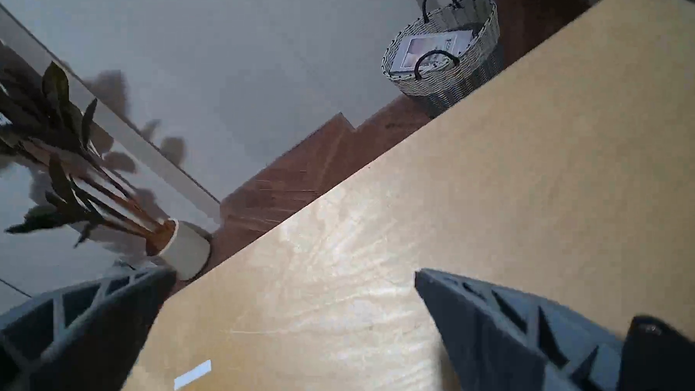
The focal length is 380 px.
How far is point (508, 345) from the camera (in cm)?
6.6
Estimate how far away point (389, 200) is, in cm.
30.9
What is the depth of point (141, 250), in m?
1.814
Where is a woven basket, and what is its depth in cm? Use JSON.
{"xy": [442, 79], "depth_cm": 110.8}
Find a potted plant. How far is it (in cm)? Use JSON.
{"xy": [20, 116], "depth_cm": 125.5}
